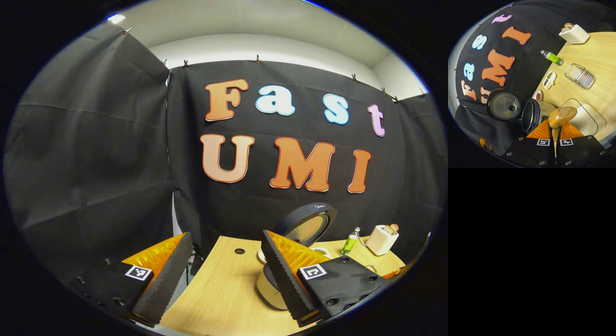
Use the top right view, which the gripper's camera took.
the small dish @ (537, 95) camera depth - 30.4 in
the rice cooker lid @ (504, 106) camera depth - 17.3 in
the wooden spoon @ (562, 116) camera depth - 3.5 in
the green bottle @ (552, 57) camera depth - 20.3 in
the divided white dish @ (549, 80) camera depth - 25.7 in
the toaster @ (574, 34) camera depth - 13.0 in
